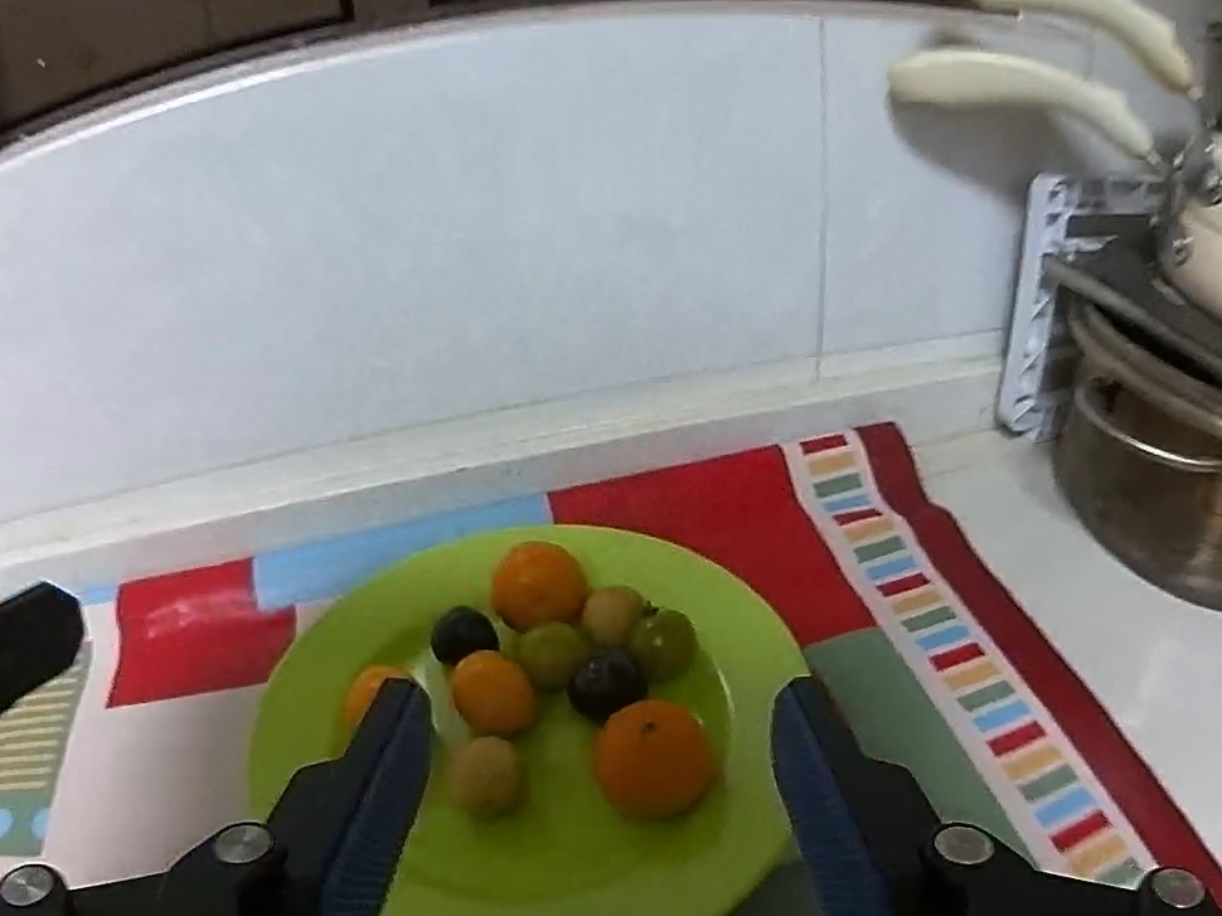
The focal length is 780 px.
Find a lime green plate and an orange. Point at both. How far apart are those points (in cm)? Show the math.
Lime green plate: at (551, 895), depth ≈ 22.7 cm
Orange: at (655, 764), depth ≈ 24.2 cm
Gap across the image ≈ 5.4 cm
Depth gap = 24.2 − 22.7 = 1.5 cm
Distance = √(gap across the image² + depth gap²) = √(5.4² + 1.5²) = 5.6 cm
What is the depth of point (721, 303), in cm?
37.8
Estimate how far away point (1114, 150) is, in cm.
36.7
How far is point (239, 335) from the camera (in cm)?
33.0
